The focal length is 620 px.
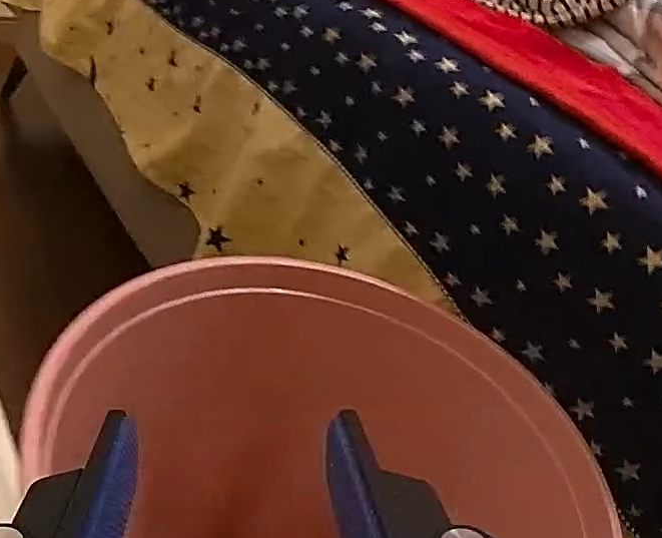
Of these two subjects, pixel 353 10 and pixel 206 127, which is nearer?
pixel 353 10

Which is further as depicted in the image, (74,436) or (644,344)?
(644,344)

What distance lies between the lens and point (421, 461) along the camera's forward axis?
1.095 ft

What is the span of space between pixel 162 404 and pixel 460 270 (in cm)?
16.9

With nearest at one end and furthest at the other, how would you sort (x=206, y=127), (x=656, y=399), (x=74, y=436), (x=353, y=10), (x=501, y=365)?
(x=74, y=436) → (x=656, y=399) → (x=501, y=365) → (x=353, y=10) → (x=206, y=127)

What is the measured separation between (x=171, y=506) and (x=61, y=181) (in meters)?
0.75

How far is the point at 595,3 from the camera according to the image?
2.229ft

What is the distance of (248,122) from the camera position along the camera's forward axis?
1.427ft

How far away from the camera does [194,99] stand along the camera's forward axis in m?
0.49

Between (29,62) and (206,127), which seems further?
(29,62)

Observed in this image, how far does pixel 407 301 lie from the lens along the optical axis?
32.4 cm

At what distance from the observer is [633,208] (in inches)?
10.21

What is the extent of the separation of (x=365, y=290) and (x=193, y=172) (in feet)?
0.79

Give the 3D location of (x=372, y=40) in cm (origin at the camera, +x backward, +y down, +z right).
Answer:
(-36.5, -14.1, 2.8)

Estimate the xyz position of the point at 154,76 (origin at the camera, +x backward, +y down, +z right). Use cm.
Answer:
(-55.5, -18.6, -16.5)

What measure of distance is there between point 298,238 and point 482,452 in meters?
0.18

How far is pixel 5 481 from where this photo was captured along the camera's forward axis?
15.4 centimetres

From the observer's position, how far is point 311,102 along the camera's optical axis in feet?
1.28

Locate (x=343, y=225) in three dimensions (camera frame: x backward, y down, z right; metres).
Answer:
(-0.379, -0.026, 0.008)

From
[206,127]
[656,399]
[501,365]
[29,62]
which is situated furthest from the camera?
[29,62]

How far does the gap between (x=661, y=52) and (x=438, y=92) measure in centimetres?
44.9

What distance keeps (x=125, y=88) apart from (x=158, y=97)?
0.291 feet

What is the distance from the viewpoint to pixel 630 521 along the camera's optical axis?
254mm
